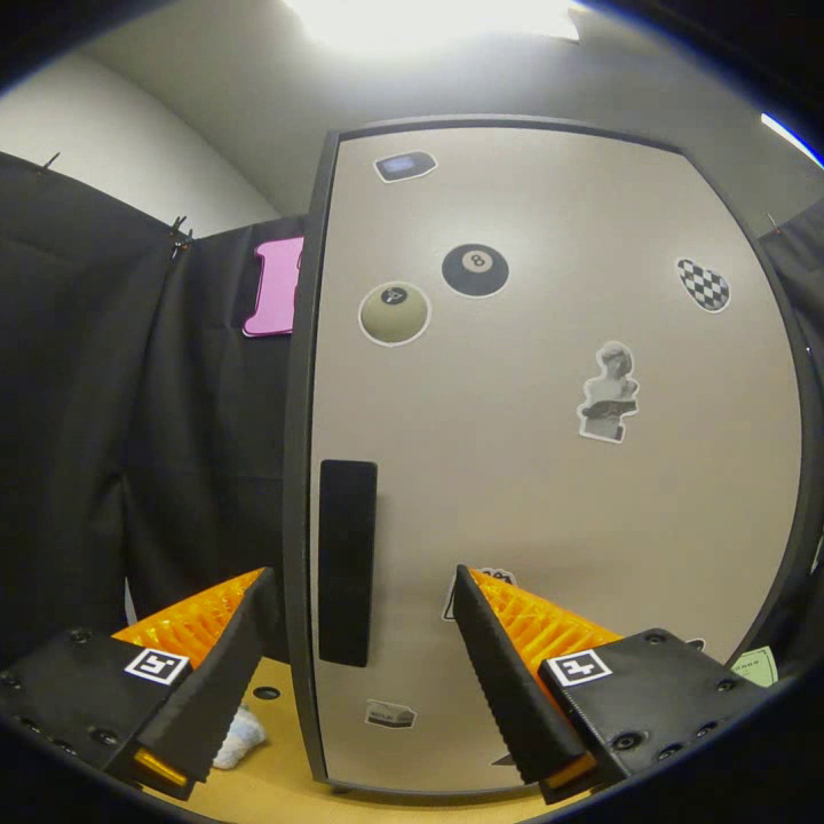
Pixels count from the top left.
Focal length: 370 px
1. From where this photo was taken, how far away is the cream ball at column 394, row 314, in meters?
0.224m
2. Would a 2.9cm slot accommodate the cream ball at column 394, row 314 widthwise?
no
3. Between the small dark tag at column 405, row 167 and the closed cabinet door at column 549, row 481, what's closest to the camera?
the closed cabinet door
